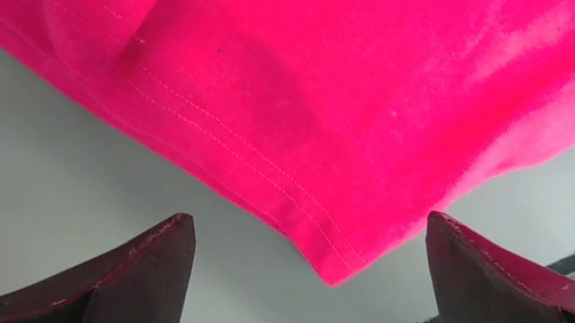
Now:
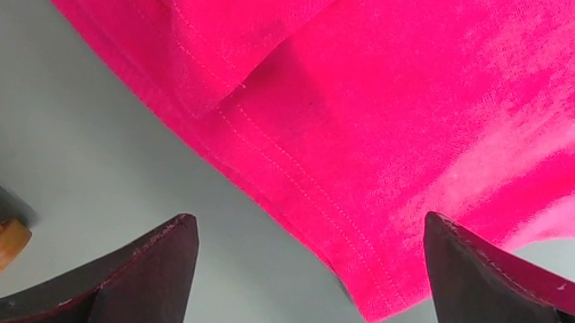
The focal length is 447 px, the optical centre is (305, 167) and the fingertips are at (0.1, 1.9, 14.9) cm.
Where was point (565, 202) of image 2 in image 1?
[515, 128]
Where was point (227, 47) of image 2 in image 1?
out of view
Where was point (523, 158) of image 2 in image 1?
[463, 84]
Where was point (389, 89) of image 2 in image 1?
[304, 23]
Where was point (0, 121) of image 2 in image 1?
out of view
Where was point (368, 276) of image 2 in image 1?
[321, 236]
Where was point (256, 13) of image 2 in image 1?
out of view
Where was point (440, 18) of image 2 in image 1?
out of view
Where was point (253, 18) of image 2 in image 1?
out of view
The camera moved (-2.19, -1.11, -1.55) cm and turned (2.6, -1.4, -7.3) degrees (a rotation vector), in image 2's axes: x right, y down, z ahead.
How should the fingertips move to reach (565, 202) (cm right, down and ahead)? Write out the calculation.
Match in image 1: (515, 128)
Lens distortion: small
Without the rotation = (515, 128) rotated by (-2.6, 1.4, 7.3) degrees = (530, 176)
Disparity in x = 530 - 565 = -35 px
Pixels from centre = 530 - 305 = 225 px
Depth = (focal length * move right - pixels from centre * move ahead) / disparity = (447 * (-2.19) - 225 * (-1.55)) / (-35) = (-978.93 - (-348.75)) / (-35) = -630.18 / (-35) = 18.0 cm
Right of the camera = (x - centre x) * depth / focal length = (565 - 305) * 18.0 / 447 = 10.5 cm
Down from the camera = (y - centre y) * depth / focal length = (202 - 167) * 18.0 / 447 = 1.4 cm
Offset = (right, down, depth) - fingertips = (10.5, 1.4, 18.0) - (0.1, 1.9, 14.9) = (10.4, -0.5, 3.1) cm
Between the fingers? no
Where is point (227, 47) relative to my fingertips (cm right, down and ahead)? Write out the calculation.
Match in image 1: out of view, so can't triangulate
Depth by eye: about 14.5 cm
Right of the camera = (x - centre x) * depth / focal length = (227 - 305) * 14.5 / 447 = -2.5 cm
Down from the camera = (y - centre y) * depth / focal length = (47 - 167) * 14.5 / 447 = -3.9 cm
Offset = (right, down, depth) - fingertips = (-2.5, -3.9, 14.5) - (0.1, 1.9, 14.9) = (-2.6, -5.8, -0.4) cm
Between the fingers? no
